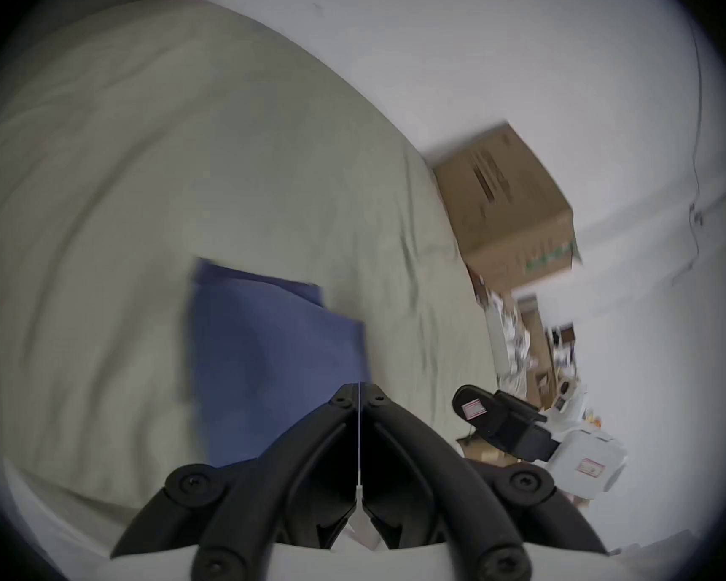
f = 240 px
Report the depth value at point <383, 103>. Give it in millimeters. about 828 mm
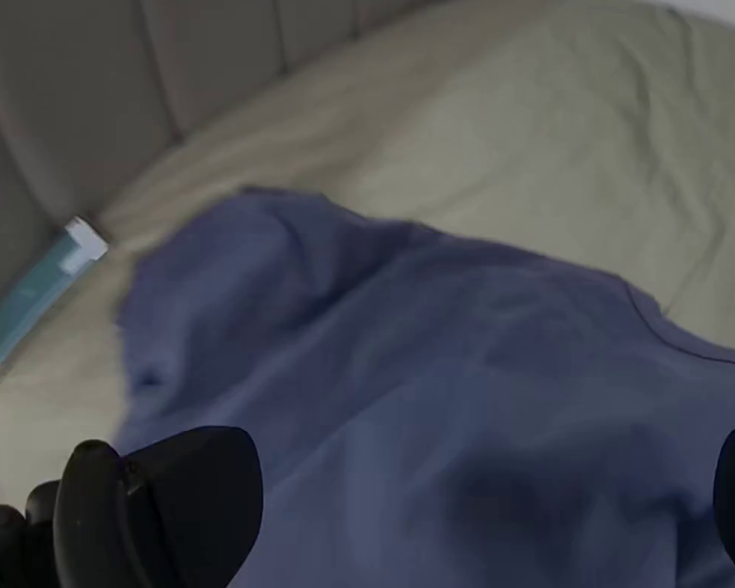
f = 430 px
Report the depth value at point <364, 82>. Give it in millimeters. about 434 mm
